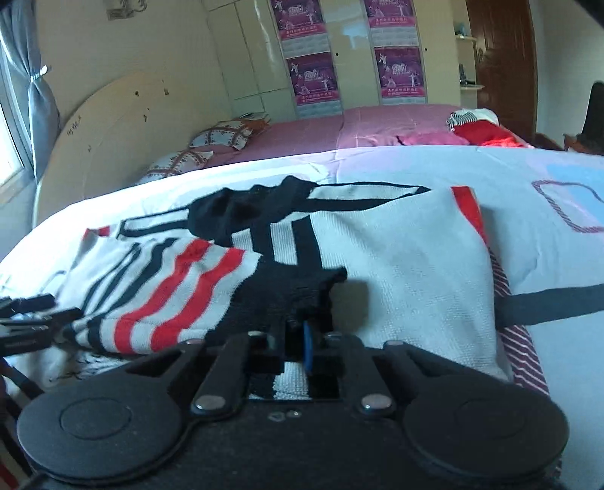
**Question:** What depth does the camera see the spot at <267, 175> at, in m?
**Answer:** 0.354 meters

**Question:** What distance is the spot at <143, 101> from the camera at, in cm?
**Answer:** 131.6 centimeters

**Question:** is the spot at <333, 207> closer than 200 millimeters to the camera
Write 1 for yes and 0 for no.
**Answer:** 0

